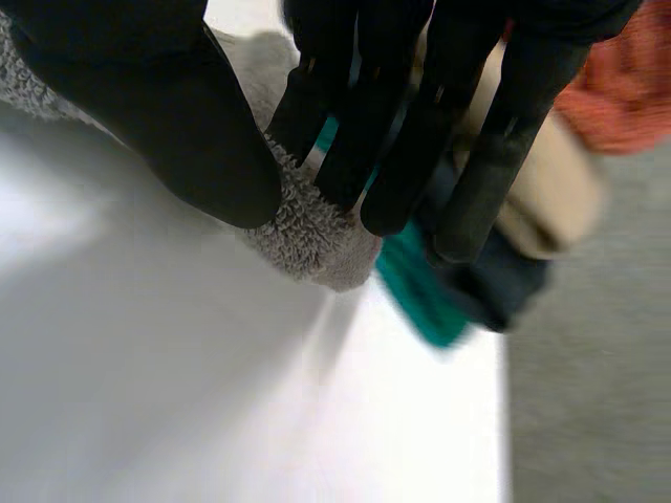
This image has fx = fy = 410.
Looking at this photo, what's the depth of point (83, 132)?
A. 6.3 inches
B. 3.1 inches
A.
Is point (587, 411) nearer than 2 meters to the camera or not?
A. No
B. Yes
B.
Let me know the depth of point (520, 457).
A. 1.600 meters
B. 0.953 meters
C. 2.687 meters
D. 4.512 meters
B.
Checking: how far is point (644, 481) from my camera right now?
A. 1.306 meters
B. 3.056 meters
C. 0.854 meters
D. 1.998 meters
C.
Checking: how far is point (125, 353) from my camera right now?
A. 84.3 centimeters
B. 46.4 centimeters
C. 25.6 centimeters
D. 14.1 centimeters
D.
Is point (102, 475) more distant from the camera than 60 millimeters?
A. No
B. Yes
B.
